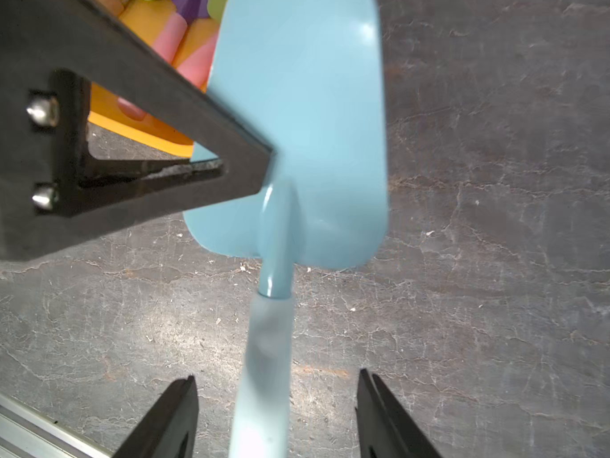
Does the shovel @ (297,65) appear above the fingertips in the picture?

Yes.

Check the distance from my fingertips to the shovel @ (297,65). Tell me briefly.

Around 10 cm to the shovel @ (297,65).

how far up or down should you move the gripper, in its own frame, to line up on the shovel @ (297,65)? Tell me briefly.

You'd move 9 cm up.

